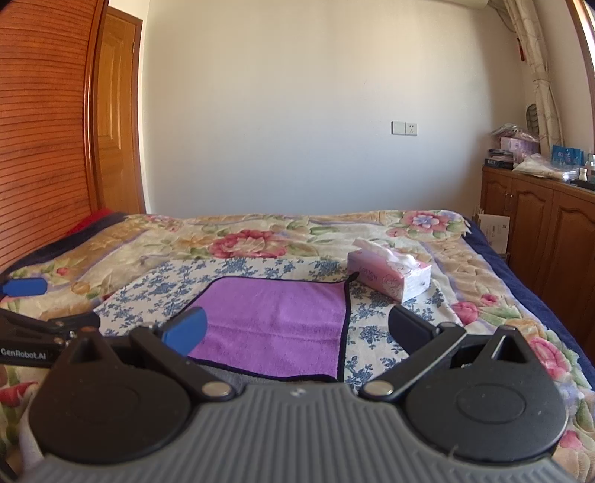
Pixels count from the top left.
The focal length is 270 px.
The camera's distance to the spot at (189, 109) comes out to 6 feet.
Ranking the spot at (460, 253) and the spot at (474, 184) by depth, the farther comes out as the spot at (474, 184).
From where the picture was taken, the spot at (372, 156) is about 5 feet away.
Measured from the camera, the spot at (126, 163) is 5 feet away.
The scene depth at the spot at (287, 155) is 6 feet.
